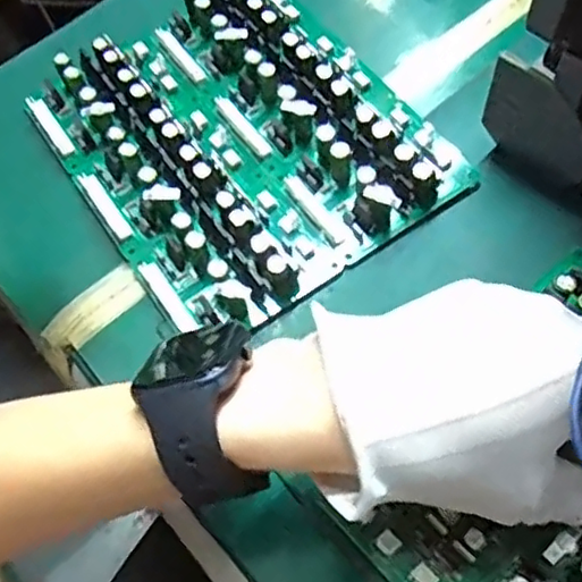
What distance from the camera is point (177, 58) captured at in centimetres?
41.7

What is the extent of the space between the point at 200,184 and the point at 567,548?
235mm

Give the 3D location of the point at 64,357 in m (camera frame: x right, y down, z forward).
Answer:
(-0.115, 0.034, 0.347)

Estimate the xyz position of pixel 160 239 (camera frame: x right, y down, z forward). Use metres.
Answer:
(-0.067, -0.026, 0.353)

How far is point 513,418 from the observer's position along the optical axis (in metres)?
0.218

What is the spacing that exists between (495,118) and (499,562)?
8.89 inches

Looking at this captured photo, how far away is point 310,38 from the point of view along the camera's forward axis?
15.93 inches

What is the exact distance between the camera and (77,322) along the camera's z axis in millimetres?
348

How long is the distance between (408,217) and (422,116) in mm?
68

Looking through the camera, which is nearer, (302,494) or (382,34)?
(302,494)

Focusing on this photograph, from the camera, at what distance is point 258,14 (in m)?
0.406

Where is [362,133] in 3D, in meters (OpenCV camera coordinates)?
(0.037, -0.082, 0.362)

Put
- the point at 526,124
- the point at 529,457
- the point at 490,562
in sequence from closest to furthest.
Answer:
the point at 529,457, the point at 490,562, the point at 526,124

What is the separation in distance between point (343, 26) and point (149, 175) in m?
0.160

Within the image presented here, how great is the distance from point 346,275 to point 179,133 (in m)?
0.119

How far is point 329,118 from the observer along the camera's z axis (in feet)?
1.213

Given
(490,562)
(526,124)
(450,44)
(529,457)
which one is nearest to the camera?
(529,457)

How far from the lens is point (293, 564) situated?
0.941 feet

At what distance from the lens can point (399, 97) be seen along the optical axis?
1.287 feet

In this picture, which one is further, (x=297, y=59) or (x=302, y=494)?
(x=297, y=59)

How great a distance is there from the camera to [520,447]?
8.68 inches
